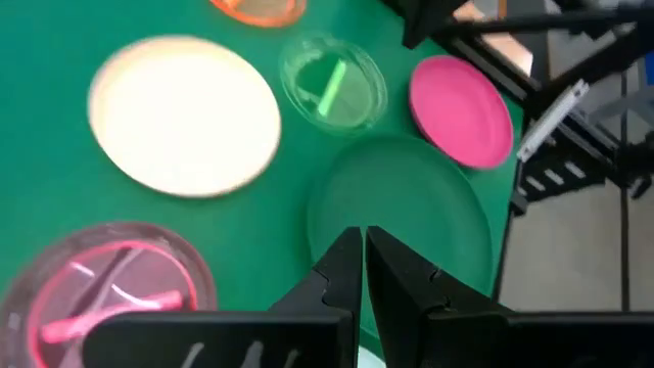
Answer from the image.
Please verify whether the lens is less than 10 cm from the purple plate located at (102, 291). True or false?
False
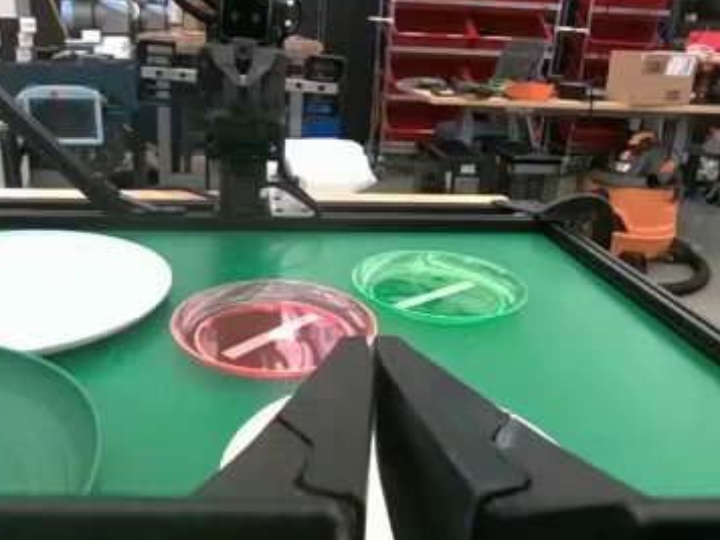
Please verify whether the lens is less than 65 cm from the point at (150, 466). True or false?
True
